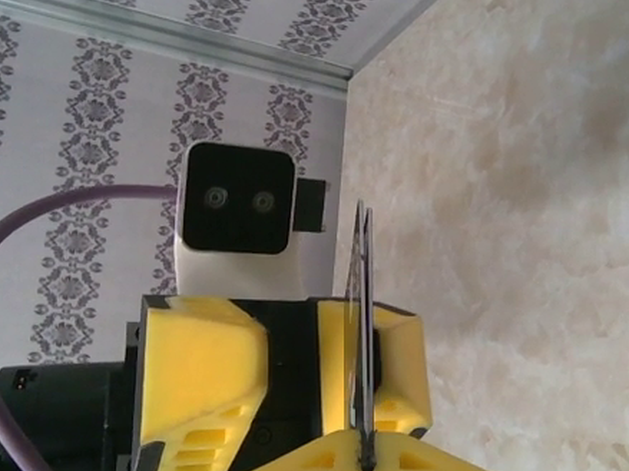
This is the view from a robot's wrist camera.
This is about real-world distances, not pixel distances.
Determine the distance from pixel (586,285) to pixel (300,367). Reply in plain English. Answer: ~9 inches
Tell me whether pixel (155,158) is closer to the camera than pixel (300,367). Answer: No
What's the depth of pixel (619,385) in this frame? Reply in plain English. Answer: It's about 13 inches away.
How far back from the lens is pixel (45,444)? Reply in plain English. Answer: 10 inches from the camera.
